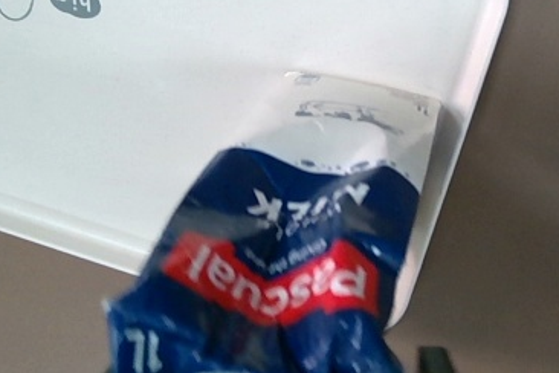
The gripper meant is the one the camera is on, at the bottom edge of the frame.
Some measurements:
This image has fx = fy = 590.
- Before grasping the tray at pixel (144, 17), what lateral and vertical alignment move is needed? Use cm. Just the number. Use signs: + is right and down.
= [-7.9, -11.3]
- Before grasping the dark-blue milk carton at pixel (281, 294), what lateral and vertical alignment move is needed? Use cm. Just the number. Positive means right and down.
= [+0.0, -3.2]
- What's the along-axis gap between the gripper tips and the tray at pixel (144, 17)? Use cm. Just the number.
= 14.1
